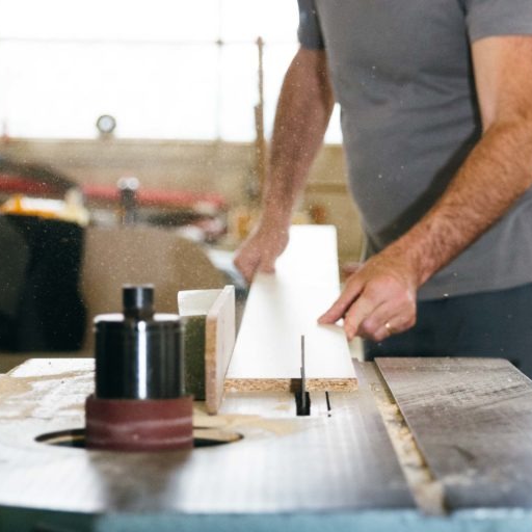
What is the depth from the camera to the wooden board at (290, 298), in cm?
268.0
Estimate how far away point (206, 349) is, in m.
2.374
